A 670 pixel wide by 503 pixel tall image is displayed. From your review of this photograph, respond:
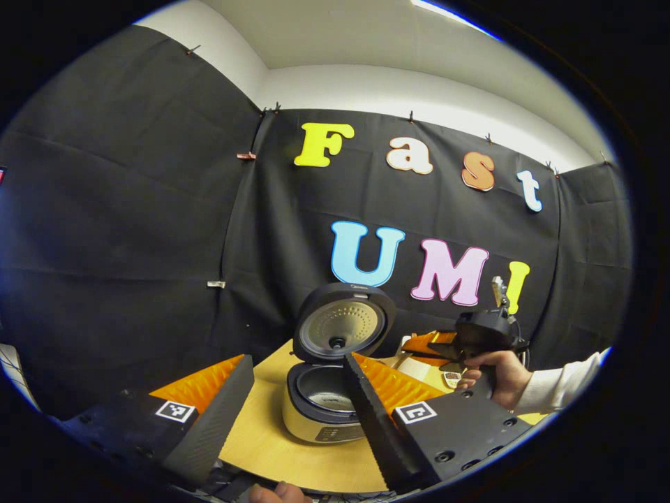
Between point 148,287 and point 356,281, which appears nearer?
point 148,287

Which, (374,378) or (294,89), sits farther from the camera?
(294,89)

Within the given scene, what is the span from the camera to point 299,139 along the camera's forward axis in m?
1.045

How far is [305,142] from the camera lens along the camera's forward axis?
3.417ft

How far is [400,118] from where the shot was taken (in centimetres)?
101.0

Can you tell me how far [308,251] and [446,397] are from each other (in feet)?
3.203

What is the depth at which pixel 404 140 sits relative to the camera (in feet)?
3.270

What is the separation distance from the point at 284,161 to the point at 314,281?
71.1 centimetres

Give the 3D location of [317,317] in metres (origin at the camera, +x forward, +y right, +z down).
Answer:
(0.466, -0.034, 0.163)

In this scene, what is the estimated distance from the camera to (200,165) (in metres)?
0.735

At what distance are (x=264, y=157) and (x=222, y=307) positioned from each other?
918mm

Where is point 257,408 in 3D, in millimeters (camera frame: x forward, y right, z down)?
(433, -185, 481)

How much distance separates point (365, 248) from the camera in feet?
3.280

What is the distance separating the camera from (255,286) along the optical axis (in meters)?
1.032

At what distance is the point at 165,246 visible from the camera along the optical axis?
0.646 meters

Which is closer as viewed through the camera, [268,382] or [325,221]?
[268,382]

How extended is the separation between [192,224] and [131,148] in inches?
17.57
